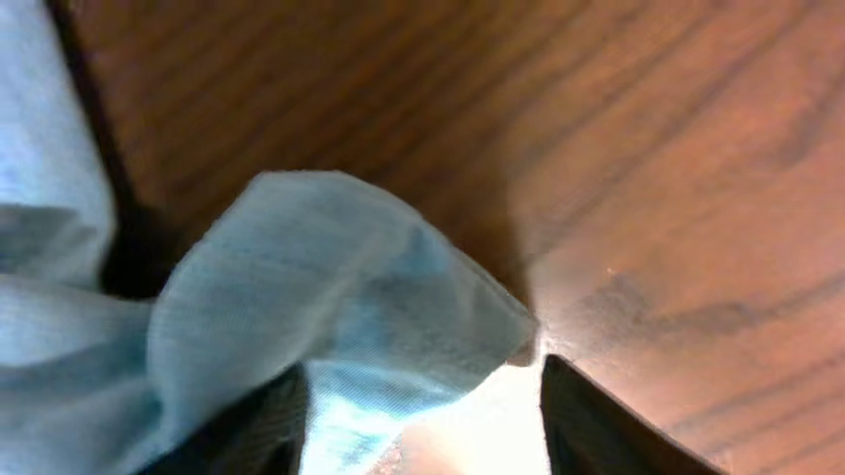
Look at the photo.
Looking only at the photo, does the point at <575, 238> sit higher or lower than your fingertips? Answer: higher
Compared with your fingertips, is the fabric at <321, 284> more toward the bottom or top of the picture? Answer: top
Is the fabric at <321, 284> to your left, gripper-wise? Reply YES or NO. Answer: YES
